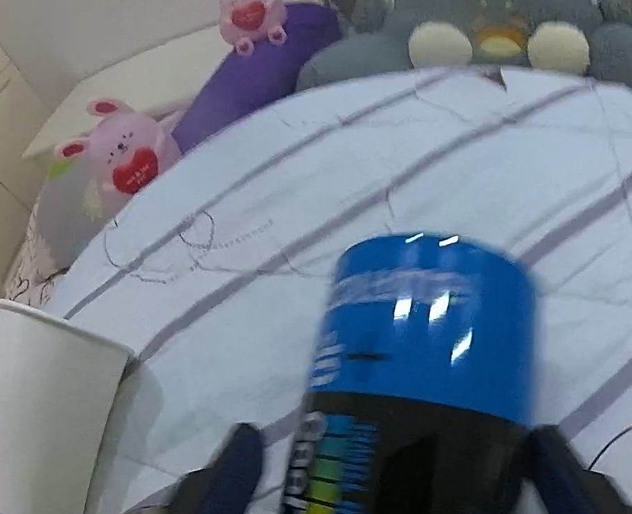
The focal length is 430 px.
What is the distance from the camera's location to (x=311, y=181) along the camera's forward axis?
0.219 meters

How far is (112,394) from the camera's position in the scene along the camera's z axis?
0.171 metres

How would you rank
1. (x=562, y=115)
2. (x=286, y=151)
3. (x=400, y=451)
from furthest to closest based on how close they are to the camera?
1. (x=286, y=151)
2. (x=562, y=115)
3. (x=400, y=451)

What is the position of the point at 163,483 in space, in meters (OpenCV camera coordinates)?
(-0.067, 0.089, 0.154)

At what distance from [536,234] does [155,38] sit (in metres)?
1.427

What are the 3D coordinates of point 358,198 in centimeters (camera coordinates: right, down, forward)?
(1.9, -2.7, 20.2)

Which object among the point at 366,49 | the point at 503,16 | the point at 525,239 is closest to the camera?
the point at 525,239

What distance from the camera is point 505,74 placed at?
0.224 m

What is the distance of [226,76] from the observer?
63.6cm

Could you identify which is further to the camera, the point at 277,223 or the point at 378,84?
the point at 378,84

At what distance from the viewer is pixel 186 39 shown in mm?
1167

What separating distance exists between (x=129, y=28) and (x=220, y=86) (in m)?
0.904

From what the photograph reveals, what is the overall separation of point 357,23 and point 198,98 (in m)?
0.341

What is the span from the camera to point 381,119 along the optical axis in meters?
0.230

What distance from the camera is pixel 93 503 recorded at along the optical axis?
15.9cm

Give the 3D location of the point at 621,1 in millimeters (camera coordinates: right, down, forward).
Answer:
(467, -455, 494)

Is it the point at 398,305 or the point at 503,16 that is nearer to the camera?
the point at 398,305

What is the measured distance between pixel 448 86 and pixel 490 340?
18.9 cm

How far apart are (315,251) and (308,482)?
0.118m

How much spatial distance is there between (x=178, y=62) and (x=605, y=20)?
100.1 centimetres

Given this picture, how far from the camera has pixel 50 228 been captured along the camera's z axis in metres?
0.991

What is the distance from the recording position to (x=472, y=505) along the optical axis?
0.243 feet

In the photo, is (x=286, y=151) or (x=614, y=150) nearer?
(x=614, y=150)
